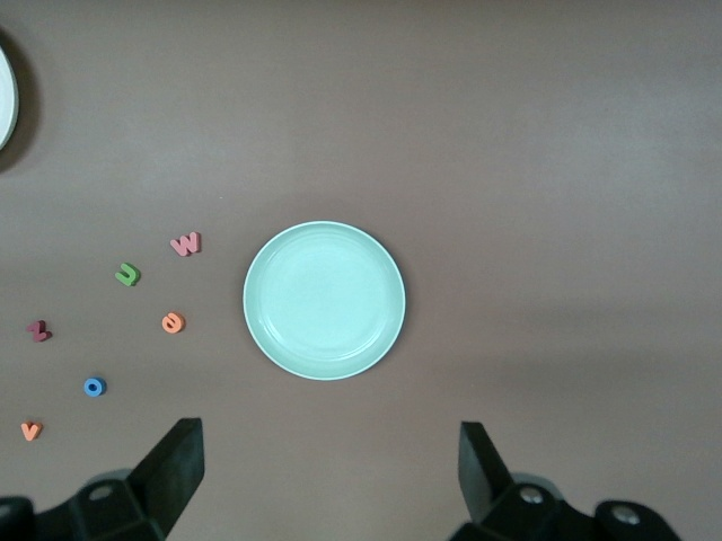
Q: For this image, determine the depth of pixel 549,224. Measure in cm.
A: 53.5 centimeters
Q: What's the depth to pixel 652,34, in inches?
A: 19.7 inches
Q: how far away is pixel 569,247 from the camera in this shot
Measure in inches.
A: 21.1 inches
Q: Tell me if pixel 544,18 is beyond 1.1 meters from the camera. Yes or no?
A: no
